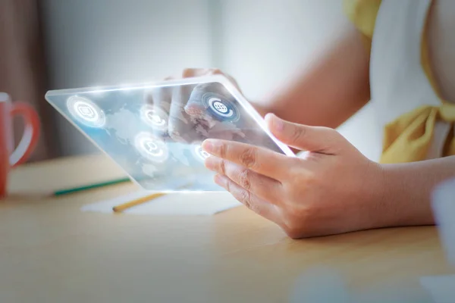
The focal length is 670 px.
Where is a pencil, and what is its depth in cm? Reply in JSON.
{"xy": [89, 186], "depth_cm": 75.2}
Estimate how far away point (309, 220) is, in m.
0.535
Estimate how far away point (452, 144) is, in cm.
69.1
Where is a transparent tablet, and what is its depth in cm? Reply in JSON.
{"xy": [164, 127], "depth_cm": 61.8}
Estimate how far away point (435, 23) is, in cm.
76.4
